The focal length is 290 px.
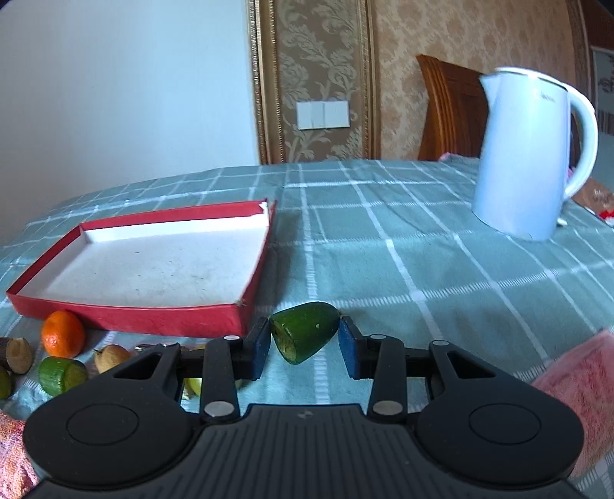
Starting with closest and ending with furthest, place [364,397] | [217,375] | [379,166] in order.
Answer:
[217,375] → [364,397] → [379,166]

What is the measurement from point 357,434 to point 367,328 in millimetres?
166

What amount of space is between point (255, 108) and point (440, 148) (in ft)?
2.154

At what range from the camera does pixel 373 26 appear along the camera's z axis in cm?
73.0

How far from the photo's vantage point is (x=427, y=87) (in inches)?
34.10

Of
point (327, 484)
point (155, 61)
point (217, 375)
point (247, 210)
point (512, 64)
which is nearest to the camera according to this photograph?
point (327, 484)

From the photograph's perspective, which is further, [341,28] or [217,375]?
[341,28]

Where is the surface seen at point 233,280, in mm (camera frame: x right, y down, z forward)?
(-66, 23, 266)

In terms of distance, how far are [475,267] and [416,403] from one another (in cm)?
18.7

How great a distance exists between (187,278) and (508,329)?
30.1 cm

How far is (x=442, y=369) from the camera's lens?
0.069 meters

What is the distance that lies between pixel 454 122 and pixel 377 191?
0.741 m

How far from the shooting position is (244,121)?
851mm

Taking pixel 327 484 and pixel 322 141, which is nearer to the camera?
pixel 327 484

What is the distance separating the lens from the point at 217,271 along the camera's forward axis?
0.916 ft

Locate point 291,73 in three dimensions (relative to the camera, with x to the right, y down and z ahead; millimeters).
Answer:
(-38, -548, 739)

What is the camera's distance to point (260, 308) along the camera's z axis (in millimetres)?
234

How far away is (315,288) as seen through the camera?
25.4 cm

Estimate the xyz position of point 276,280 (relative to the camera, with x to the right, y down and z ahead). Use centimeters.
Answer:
(-2.6, 2.3, 26.7)

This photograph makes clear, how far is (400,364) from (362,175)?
0.503 m

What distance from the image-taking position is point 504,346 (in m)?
0.174

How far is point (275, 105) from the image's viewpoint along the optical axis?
769 mm

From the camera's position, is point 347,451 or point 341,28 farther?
point 341,28
